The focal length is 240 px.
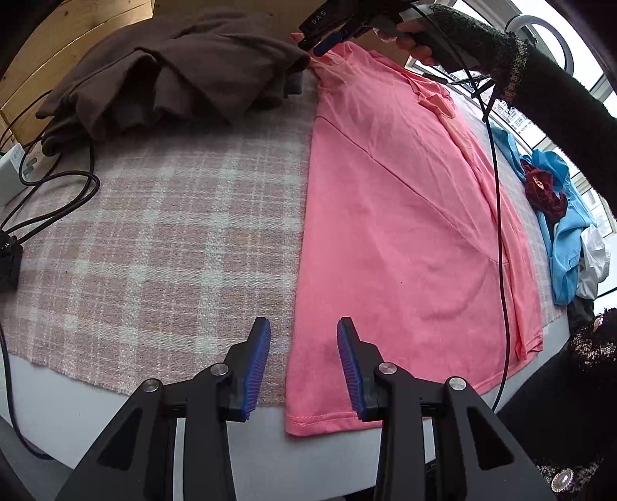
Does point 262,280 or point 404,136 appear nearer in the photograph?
point 262,280

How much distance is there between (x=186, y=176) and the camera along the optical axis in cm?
14.3

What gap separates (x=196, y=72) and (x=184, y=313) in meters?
0.179

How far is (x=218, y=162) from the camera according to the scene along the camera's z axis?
0.154 m

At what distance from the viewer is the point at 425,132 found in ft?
0.820

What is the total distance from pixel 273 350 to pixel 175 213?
0.102 m

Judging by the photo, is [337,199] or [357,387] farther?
[337,199]

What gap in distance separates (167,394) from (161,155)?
0.534ft

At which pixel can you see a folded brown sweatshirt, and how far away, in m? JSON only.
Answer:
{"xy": [173, 77], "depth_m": 0.124}

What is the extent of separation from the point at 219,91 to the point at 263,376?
0.659 ft

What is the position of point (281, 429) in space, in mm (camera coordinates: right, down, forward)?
(-13, 92, 104)

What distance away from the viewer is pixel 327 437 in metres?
0.107

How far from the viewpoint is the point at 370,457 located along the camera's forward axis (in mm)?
106

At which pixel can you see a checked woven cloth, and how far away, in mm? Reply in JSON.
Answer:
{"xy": [162, 239], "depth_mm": 125}

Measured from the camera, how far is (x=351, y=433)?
0.364ft

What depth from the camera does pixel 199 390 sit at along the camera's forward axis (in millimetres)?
62

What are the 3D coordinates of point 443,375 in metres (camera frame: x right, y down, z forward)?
(0.101, 0.085, 0.137)

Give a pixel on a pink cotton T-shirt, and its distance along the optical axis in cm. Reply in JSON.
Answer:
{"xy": [405, 216], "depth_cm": 17.8}

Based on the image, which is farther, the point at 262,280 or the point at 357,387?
the point at 262,280

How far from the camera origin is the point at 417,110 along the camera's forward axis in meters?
0.276
